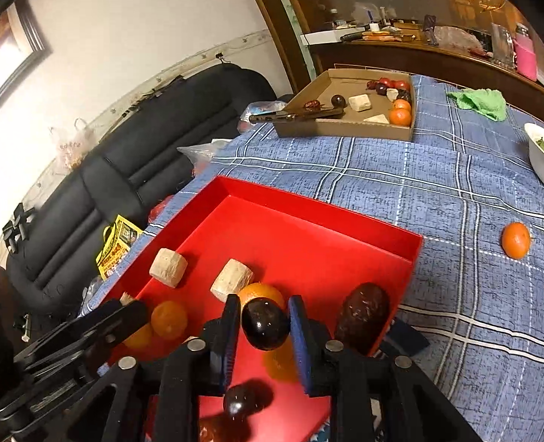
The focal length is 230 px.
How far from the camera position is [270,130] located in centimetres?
36.1

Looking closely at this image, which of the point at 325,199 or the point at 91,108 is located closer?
the point at 325,199

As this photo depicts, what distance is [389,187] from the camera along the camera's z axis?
21.4 cm

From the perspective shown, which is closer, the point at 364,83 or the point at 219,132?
the point at 364,83

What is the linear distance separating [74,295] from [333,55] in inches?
66.67

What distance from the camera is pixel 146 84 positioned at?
3.113ft

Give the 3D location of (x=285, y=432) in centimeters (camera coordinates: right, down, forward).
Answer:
(1.1, 13.8, 10.4)

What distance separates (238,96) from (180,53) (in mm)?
470

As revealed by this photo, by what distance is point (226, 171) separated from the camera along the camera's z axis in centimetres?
32.6

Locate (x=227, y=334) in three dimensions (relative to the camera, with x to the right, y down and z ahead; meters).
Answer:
(-0.017, 0.044, 0.080)

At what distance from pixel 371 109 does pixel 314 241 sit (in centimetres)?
29.2

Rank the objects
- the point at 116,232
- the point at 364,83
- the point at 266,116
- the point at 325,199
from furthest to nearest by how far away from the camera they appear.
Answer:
the point at 116,232, the point at 364,83, the point at 266,116, the point at 325,199

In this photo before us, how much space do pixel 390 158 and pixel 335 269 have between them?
0.548ft

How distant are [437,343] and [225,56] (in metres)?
1.532

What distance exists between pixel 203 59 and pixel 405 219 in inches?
54.42

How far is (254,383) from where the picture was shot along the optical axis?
0.443 ft

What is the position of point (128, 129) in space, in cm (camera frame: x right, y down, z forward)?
(-66.4, -44.7, 87.0)

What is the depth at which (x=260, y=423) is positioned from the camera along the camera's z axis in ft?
0.367

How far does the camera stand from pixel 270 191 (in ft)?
0.748

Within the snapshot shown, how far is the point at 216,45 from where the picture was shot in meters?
1.056

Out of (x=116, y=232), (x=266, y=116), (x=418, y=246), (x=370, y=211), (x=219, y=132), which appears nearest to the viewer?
(x=418, y=246)

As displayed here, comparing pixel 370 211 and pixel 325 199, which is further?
pixel 325 199

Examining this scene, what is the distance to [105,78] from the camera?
0.792 metres
